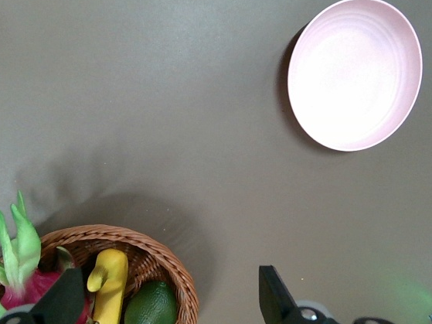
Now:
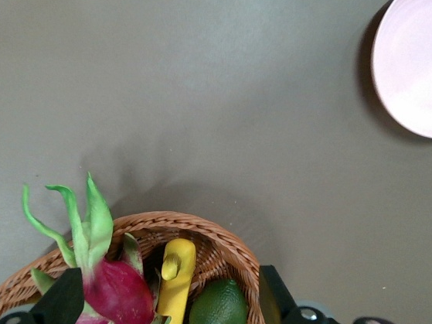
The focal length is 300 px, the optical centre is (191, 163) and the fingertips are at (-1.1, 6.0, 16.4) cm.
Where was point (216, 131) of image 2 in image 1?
[148, 144]
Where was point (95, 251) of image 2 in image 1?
[25, 268]
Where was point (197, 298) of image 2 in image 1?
[131, 300]
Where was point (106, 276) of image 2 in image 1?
[37, 288]
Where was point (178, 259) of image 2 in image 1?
[104, 271]
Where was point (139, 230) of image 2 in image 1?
[72, 242]
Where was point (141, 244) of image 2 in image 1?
[78, 253]
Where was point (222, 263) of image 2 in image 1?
[156, 266]
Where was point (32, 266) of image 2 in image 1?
out of view
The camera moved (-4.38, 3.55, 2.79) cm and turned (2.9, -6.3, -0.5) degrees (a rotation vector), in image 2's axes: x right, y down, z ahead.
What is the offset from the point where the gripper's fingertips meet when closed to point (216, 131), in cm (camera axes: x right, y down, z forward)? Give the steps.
Same point in image 1: (148, 144)
Lens distortion: small
Without the rotation = (148, 144) rotated by (-2.9, 6.3, 0.5) degrees = (181, 159)
Parallax in x = 181 − 216 = -35 px
Pixels from centre = 181 − 191 = -10 px
Depth = (focal length × move right − pixels from centre × move ahead) ÷ parallax = (300 × (-4.38) − (-10) × 2.79) ÷ (-35) = (-1314 − (-27.9)) ÷ (-35) = -1286.1 ÷ (-35) = 36.7 cm
Right of the camera = (x − centre x) × depth ÷ focal length = (216 − 191) × 36.7 ÷ 300 = 3.1 cm
Down from the camera = (y − centre y) × depth ÷ focal length = (131 − 163) × 36.7 ÷ 300 = -3.9 cm
Offset = (right, down, depth) − fingertips = (3.1, -3.9, 36.7) − (-1.1, 6.0, 16.4) = (4.2, -9.9, 20.3) cm
Between the fingers? no
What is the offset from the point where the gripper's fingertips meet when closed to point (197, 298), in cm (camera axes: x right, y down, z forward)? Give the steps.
Same point in image 1: (131, 300)
Lens distortion: small
Without the rotation = (131, 300) rotated by (-2.9, 6.3, 0.5) degrees = (162, 316)
Parallax in x = 162 − 197 = -35 px
Pixels from centre = 162 − 191 = -29 px
Depth = (focal length × move right − pixels from centre × move ahead) ÷ parallax = (300 × (-4.38) − (-29) × 2.79) ÷ (-35) = (-1314 − (-80.91)) ÷ (-35) = -1233.09 ÷ (-35) = 35.2 cm
Right of the camera ≈ 0.7 cm
Down from the camera ≈ 16.0 cm
Offset = (right, down, depth) − fingertips = (0.7, 16.0, 35.2) − (-1.1, 6.0, 16.4) = (1.8, 10.0, 18.8) cm
Between the fingers? no
